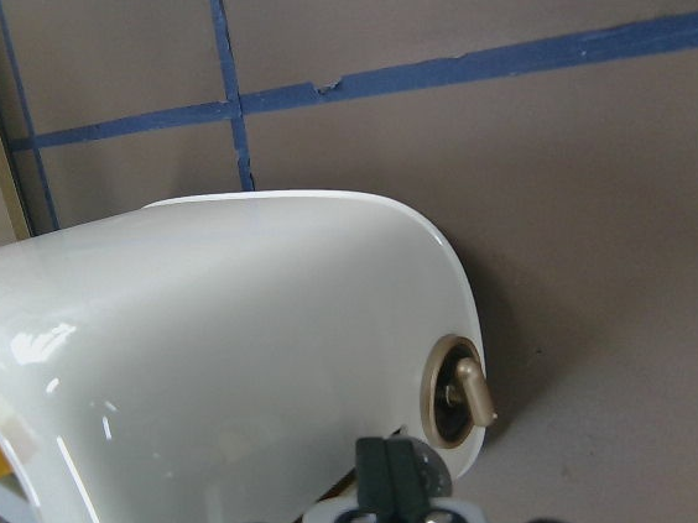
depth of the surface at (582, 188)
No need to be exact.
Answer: ~193 millimetres.
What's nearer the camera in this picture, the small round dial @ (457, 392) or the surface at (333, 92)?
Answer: The small round dial @ (457, 392).
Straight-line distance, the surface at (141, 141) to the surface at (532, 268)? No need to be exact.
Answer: ~249 millimetres.
